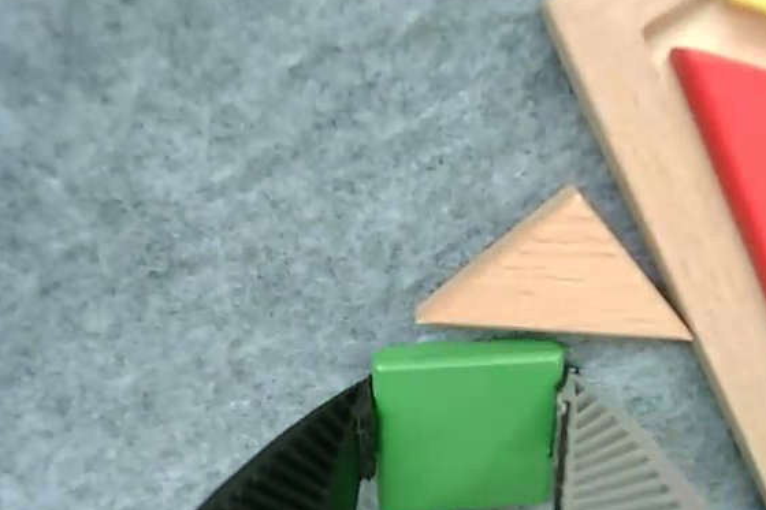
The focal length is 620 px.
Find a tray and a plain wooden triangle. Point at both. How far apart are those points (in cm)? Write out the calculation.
Tray: at (644, 159), depth: about 9.4 cm
Plain wooden triangle: at (554, 275), depth: about 10.2 cm
Gap in the image plane: about 2.1 cm
Depth gap = 10.2 - 9.4 = 0.8 cm
Total distance = sqrt(gap in the image plane^2 + depth gap^2) = sqrt(2.1^2 + 0.8^2) = 2.2 cm
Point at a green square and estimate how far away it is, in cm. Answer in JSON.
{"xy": [467, 427], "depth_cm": 11.7}
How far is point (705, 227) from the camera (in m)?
0.10
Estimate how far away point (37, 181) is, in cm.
10.6
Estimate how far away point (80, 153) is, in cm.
10.4
